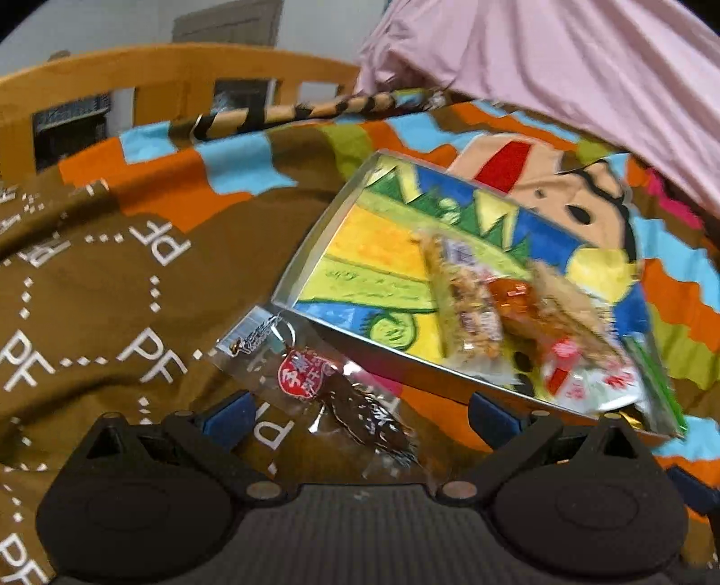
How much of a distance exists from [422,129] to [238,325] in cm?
40.3

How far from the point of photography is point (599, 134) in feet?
1.397

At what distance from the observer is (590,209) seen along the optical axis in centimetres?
37.0

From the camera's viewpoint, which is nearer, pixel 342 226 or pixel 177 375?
pixel 177 375

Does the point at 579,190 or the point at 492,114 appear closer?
the point at 579,190

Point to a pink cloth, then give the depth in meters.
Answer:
[585, 81], 0.435 meters

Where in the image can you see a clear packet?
(333, 396)

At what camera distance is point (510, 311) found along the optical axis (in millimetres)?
226

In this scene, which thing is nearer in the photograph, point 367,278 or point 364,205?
point 367,278

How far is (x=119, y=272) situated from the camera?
5.36 inches

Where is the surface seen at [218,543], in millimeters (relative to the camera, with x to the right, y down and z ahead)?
(-23, 37, 40)

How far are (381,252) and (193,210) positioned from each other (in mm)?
155

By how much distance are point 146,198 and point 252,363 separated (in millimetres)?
134

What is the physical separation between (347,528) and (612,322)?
1.164 feet

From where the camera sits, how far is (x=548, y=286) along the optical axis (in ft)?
0.737

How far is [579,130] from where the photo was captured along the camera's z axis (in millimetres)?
446

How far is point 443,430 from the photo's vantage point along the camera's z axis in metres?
0.183

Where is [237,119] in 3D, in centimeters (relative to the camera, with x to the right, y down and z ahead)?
(-14.6, -22.5, 32.1)

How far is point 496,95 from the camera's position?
55.2 centimetres
